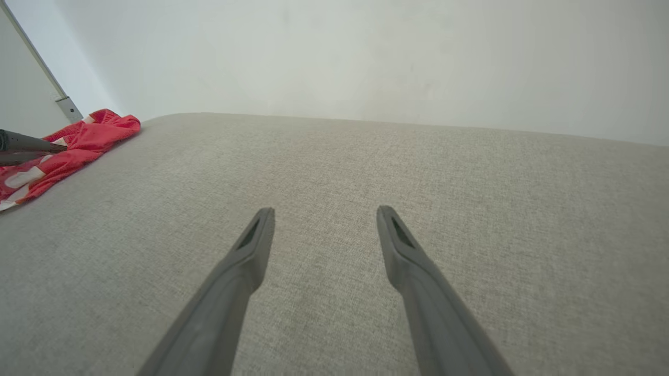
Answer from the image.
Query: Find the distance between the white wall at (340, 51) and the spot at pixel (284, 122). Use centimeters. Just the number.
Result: 21.8
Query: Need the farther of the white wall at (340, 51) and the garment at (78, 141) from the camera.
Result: white wall
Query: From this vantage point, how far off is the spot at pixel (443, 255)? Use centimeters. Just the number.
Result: 14.3
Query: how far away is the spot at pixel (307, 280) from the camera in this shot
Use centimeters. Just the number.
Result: 14.3
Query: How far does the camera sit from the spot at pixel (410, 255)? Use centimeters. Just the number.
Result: 8.4
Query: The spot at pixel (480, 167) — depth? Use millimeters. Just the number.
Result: 205
